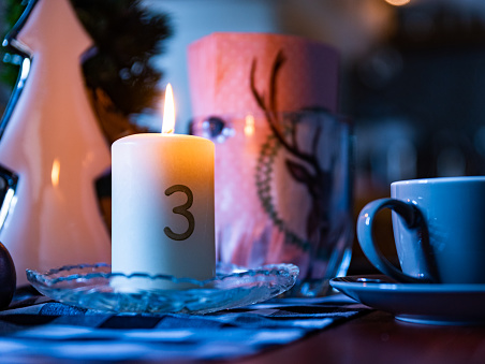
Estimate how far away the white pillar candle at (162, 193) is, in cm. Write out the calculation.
Edges: (169, 83), (168, 276)
Actual size ≈ 14.7 cm
Size in pixels = √((169 − 168)² + (276 − 83)²) = 193 px
Focal length ≈ 620 px
Depth = focal length × actual size ÷ size in pixels = 620 × 14.7 ÷ 193 = 47.2 cm
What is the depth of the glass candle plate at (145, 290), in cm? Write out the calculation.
Edges: (30, 284), (296, 280)
Actual size ≈ 18.4 cm
Size in pixels = √((296 − 30)² + (284 − 280)²) = 266 px
Depth = focal length × actual size ÷ size in pixels = 620 × 18.4 ÷ 266 = 42.9 cm
